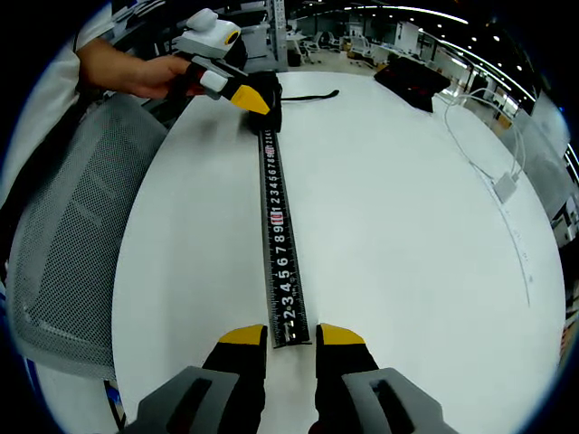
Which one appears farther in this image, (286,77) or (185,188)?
(286,77)

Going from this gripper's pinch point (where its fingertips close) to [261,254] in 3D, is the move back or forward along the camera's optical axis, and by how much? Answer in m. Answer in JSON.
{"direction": "forward", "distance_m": 0.035}

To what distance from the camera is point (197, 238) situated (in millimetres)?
169

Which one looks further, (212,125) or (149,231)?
(212,125)

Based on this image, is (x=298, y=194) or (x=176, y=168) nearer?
(x=298, y=194)

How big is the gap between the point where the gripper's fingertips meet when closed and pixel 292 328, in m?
0.009

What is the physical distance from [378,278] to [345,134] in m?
0.204

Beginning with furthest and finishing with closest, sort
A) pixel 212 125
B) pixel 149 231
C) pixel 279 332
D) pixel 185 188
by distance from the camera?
pixel 212 125
pixel 185 188
pixel 149 231
pixel 279 332

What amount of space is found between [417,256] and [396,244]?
1.02 inches

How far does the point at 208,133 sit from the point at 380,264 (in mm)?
302

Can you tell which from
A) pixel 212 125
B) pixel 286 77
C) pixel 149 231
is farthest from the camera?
pixel 286 77

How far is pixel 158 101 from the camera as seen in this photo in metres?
0.741

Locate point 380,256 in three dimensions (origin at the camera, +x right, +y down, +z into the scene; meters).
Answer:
(0.079, 0.023, 0.158)

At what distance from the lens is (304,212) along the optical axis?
180mm

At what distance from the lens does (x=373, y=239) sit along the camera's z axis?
0.166 m

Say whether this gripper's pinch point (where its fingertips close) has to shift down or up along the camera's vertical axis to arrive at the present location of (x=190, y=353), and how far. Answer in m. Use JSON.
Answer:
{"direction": "down", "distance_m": 0.040}

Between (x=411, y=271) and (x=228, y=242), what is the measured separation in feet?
0.559

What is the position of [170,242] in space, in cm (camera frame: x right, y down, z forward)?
(-12.3, 1.2, 16.7)

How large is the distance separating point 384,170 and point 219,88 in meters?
0.223

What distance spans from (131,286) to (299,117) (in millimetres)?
327

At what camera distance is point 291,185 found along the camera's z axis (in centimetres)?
19.6

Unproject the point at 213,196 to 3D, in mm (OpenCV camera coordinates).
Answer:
(-84, -37, 193)

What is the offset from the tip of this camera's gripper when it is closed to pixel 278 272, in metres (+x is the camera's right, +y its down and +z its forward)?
(-0.014, -0.031, 0.014)

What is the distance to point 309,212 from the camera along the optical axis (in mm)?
180

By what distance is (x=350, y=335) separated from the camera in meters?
0.085

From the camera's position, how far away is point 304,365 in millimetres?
116

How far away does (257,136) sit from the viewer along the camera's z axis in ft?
0.799
